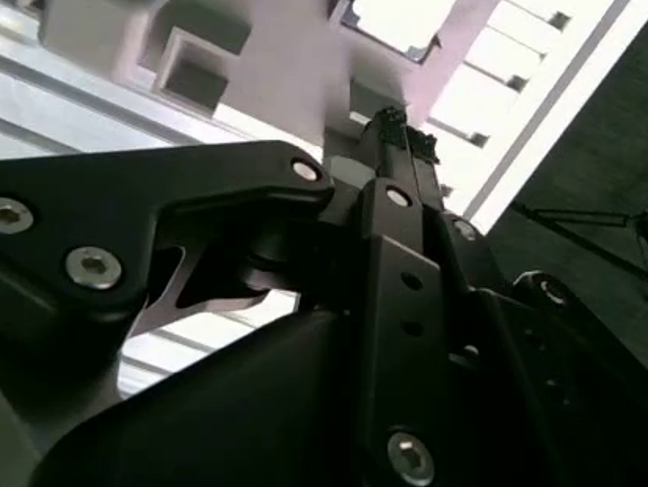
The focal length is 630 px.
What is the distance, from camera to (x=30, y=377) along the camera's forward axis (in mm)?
72

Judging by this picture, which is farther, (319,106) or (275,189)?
(319,106)

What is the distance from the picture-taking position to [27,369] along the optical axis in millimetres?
73

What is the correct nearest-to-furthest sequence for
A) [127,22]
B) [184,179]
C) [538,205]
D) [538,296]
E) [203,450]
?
1. [203,450]
2. [184,179]
3. [538,296]
4. [127,22]
5. [538,205]

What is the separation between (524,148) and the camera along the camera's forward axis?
1.190ft

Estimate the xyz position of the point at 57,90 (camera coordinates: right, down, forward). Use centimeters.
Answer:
(-15.4, -8.8, 35.8)

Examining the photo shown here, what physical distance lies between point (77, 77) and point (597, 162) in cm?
117.4

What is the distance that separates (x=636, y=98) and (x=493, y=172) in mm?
995

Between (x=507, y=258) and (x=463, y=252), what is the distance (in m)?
1.364

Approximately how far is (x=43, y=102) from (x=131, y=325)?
1.089 ft

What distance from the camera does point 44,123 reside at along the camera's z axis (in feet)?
1.213

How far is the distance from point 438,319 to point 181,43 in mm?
243

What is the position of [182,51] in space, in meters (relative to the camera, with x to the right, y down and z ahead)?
(-0.071, -0.097, 0.309)

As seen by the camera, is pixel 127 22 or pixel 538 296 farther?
pixel 127 22

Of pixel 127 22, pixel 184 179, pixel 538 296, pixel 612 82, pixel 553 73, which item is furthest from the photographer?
pixel 612 82

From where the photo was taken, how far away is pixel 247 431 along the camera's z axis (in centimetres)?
6.8

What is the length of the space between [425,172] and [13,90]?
0.992ft

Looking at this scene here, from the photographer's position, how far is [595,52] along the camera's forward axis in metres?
0.325

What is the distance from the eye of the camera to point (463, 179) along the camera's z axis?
37.8 cm

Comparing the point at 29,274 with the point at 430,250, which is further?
the point at 430,250

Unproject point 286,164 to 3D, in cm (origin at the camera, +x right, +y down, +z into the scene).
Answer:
(-0.7, -1.4, 11.2)

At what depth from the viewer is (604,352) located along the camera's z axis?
107mm

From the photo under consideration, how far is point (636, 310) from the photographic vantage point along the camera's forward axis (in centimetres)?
150.5
